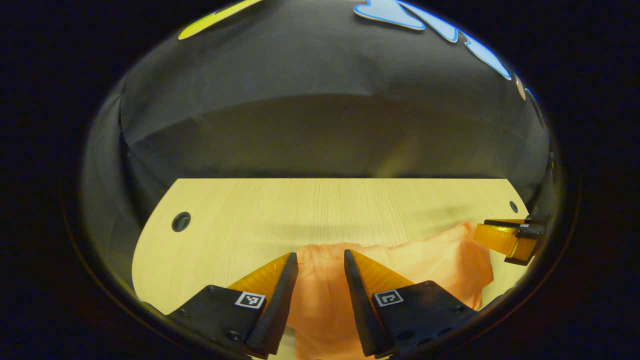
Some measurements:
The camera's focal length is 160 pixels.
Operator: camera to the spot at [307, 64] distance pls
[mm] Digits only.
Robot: 173
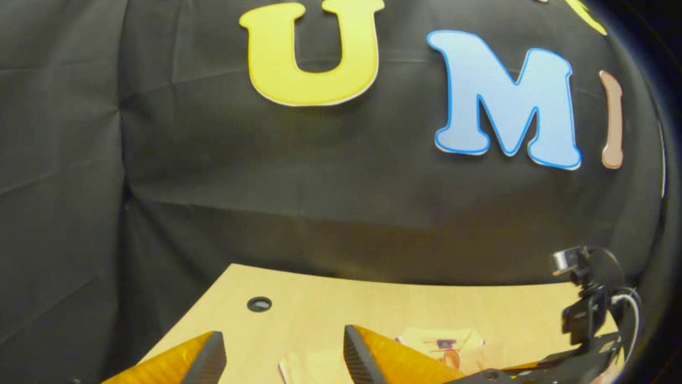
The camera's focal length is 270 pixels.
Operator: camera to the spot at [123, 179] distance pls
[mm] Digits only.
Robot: 710
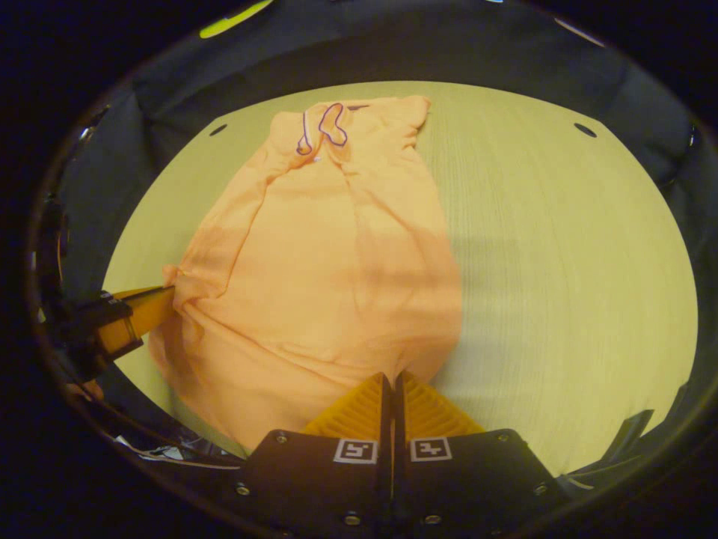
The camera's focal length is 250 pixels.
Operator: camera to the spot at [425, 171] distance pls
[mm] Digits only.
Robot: 204
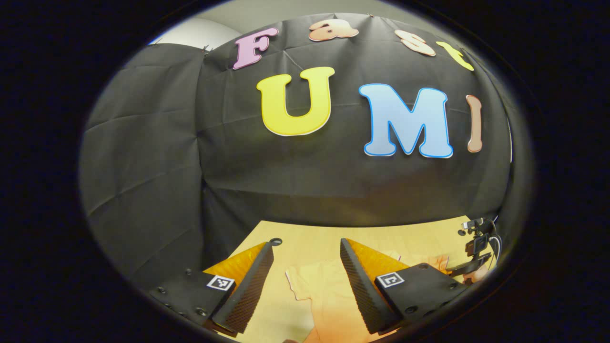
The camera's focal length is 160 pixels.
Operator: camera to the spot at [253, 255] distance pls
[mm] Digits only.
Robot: 112
